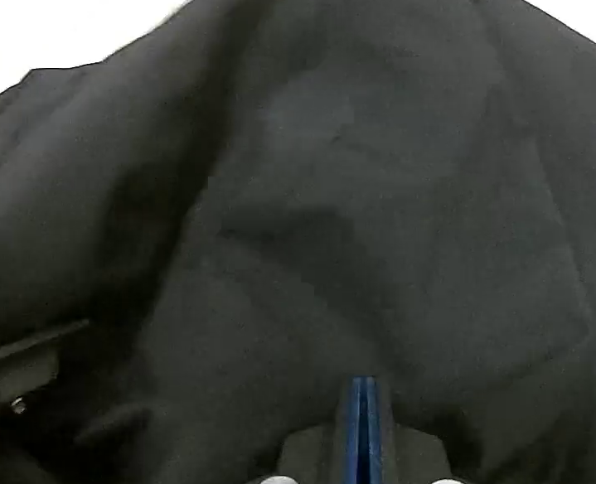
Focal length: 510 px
### I need the actual distance from point column 191, row 384 to point column 277, row 205, not the on-screen one. Answer in cm. Tell me briefly.
roughly 5.1 centimetres

### I need the actual distance from point column 444, row 11 to point column 225, row 424, not the on-screen one. Answer in cm. Tell me briefly.
roughly 13.0 centimetres

### I need the actual distance from point column 383, row 352 to point column 554, row 249, not the on-screen one. Answer in cm. Tell me briefly.
roughly 5.1 centimetres

### I want to know how far point column 277, row 205 is from the camera. Answer in cm. Tell me briefly.
Roughly 13.5 centimetres.

